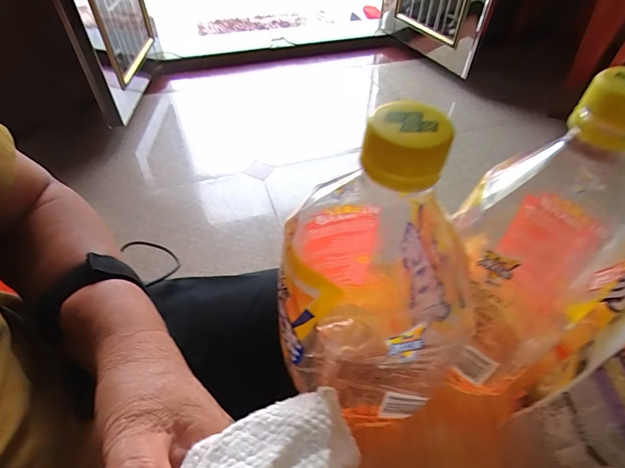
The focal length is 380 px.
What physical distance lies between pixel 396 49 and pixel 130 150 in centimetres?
145.3

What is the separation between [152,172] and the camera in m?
1.459

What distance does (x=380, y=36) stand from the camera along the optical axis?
2.024 meters

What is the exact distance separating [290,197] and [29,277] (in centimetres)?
94.7

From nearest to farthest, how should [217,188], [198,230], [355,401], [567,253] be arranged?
[355,401] → [567,253] → [198,230] → [217,188]

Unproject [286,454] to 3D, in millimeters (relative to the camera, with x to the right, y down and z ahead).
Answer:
(-10, 85, 146)

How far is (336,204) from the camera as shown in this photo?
22.4 cm

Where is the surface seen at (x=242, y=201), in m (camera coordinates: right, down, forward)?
(-0.222, -0.104, 1.202)

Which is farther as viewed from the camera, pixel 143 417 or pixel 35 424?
pixel 35 424

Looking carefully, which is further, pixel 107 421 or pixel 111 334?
pixel 111 334

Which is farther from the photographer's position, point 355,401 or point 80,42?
point 80,42

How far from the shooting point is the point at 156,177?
4.772 ft

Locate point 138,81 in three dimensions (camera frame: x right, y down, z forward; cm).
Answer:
(-74.8, -65.5, 163.0)

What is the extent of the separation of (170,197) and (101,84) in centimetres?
43.1

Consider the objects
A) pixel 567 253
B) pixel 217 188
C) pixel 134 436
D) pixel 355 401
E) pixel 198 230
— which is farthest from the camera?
pixel 217 188

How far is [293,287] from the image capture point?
168 mm

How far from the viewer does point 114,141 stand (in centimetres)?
140.5

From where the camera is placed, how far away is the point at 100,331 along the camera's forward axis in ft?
0.711

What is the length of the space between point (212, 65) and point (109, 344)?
205.8cm

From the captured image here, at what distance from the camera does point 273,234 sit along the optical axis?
108.8 centimetres

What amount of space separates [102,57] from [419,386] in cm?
153.2

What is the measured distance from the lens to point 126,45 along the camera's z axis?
4.798 feet

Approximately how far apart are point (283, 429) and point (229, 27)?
2469 millimetres
